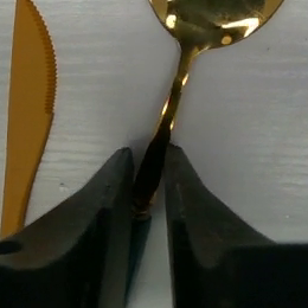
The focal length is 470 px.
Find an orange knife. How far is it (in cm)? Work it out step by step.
Position in the image: (30, 106)
Edge pixels: (7, 114), (53, 117)
Size in pixels = √((53 − 7)² + (117 − 114)²) = 46 px
Physical size ≈ 1.5 cm
Distance = focal length × physical size ÷ size in pixels = 470 × 1.5 ÷ 46 = 15.3 cm
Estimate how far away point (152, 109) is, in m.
0.144
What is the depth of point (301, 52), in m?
0.137
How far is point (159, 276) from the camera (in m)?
0.161
